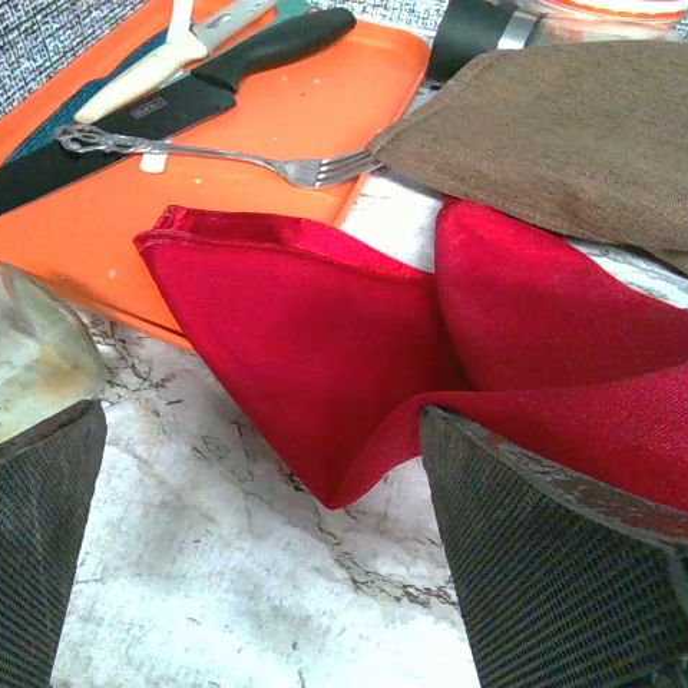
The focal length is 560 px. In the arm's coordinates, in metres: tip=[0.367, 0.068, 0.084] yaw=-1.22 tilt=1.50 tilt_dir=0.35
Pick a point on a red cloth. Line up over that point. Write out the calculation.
Red cloth: at (330, 337)
Spot straight below the gripper: (247, 517)
Gap right in the image ≈ 0.036 m
Gap up in the image ≈ 0.071 m
Image right, in the arm's axes = (cos(yaw), sin(yaw)) = (cos(-1.22), sin(-1.22)) = (0.344, -0.939)
Image up, in the arm's axes = (-sin(yaw), cos(yaw)) = (0.939, 0.344)
Move = gap right * image right + gap up * image up = 0.036 * (0.344, -0.939) + 0.071 * (0.939, 0.344) = (0.079, -0.009) m
New position = tip + move = (0.367, 0.068) + (0.079, -0.009) = (0.446, 0.059) m
Length of the move = sqrt(0.079^2 + (-0.009)^2) = 0.080 m
Lined up already (within 0.02 m)? 0.080 >= 0.02, so no
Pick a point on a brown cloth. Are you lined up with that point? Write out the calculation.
Brown cloth: at (585, 139)
Spot straight below the gripper: (247, 517)
Gap right in the image ≈ 0.162 m
Gap up in the image ≈ 0.162 m
Image right, in the arm's axes = (cos(yaw), sin(yaw)) = (cos(-1.22), sin(-1.22)) = (0.344, -0.939)
Image up, in the arm's axes = (-sin(yaw), cos(yaw)) = (0.939, 0.344)
Move = gap right * image right + gap up * image up = 0.162 * (0.344, -0.939) + 0.162 * (0.939, 0.344) = (0.208, -0.096) m
New position = tip + move = (0.367, 0.068) + (0.208, -0.096) = (0.575, -0.028) m
Length of the move = sqrt(0.208^2 + (-0.096)^2) = 0.229 m
Lined up (within 0.02 m)? 0.229 >= 0.02, so no
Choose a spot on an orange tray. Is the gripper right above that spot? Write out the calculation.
Orange tray: at (320, 106)
Spot straight below the gripper: (247, 517)
Gap right in the image ≈ 0.044 m
Gap up in the image ≈ 0.268 m
Image right, in the arm's axes = (cos(yaw), sin(yaw)) = (cos(-1.22), sin(-1.22)) = (0.344, -0.939)
Image up, in the arm's axes = (-sin(yaw), cos(yaw)) = (0.939, 0.344)
Move = gap right * image right + gap up * image up = 0.044 * (0.344, -0.939) + 0.268 * (0.939, 0.344) = (0.267, 0.051) m
New position = tip + move = (0.367, 0.068) + (0.267, 0.051) = (0.634, 0.119) m
Length of the move = sqrt(0.267^2 + 0.051^2) = 0.272 m
Lined up (within 0.02 m)? 0.272 >= 0.02, so no
